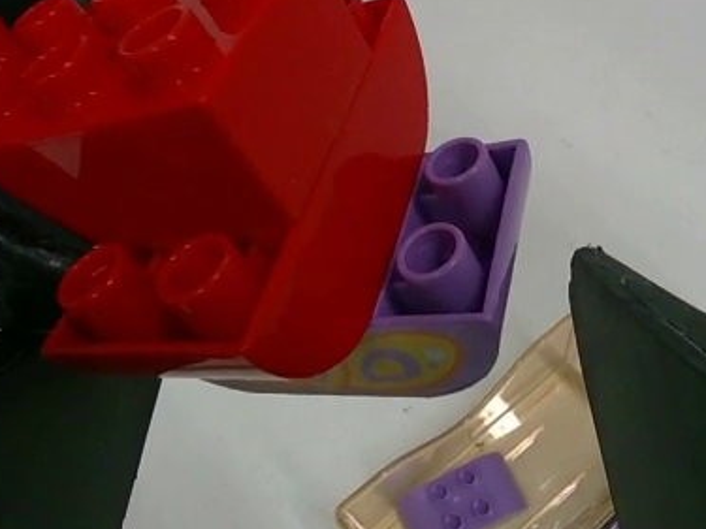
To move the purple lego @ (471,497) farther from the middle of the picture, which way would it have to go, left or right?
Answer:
right
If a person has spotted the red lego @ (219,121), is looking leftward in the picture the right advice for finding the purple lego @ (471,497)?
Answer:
no
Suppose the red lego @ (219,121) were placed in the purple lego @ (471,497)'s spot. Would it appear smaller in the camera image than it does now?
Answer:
yes
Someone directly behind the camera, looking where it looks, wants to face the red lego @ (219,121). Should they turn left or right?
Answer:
left
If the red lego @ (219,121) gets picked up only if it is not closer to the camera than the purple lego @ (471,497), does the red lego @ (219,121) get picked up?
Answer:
no
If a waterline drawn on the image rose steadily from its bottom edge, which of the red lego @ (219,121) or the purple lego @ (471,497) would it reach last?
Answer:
the red lego
